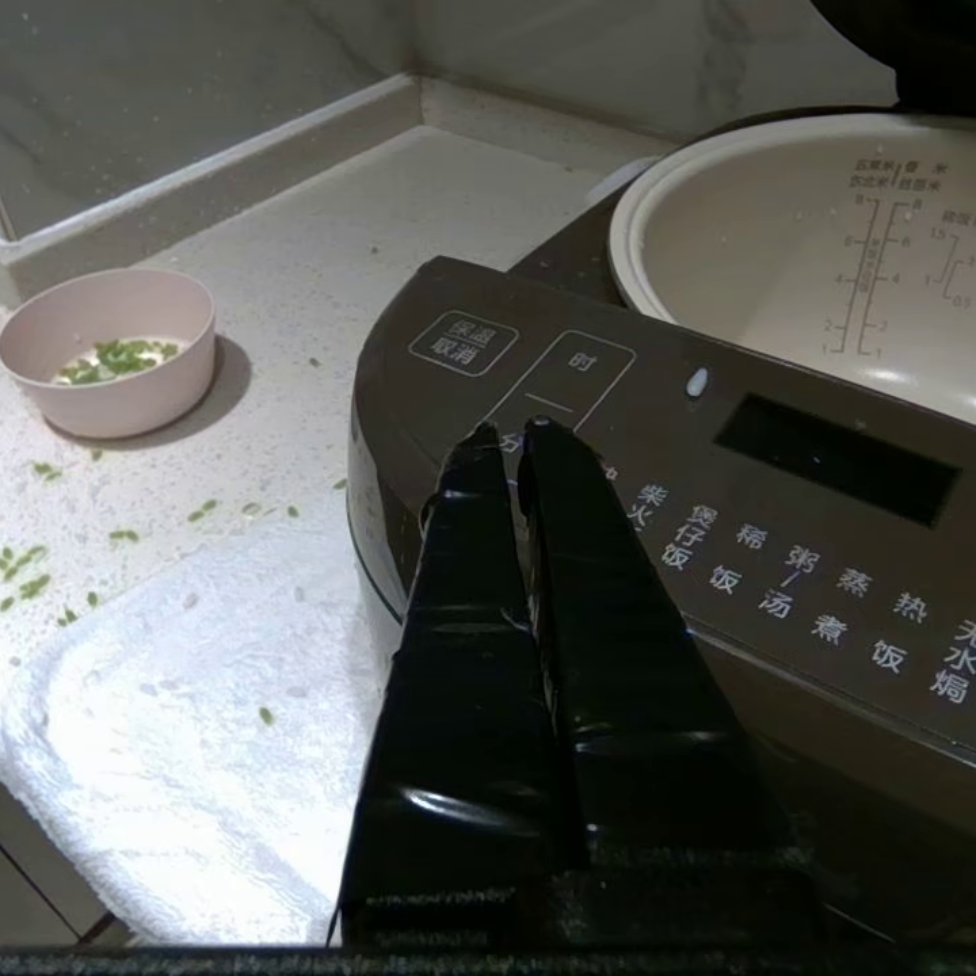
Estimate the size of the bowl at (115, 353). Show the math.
True size ≈ 12.3 cm
Edges: (0, 358), (214, 349)
Size in the image = √((214 - 0)² + (358 - 349)²) = 214 px
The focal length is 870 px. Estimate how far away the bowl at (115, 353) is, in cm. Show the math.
Depth = focal length · true size / size in the image = 870 · 12.3 / 214 = 50.0 cm
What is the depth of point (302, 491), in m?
0.448
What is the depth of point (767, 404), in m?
0.174
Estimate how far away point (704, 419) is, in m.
0.173
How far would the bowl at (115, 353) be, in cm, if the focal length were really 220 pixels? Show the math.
Depth = focal length · true size / size in the image = 220 · 12.3 / 214 = 12.6 cm
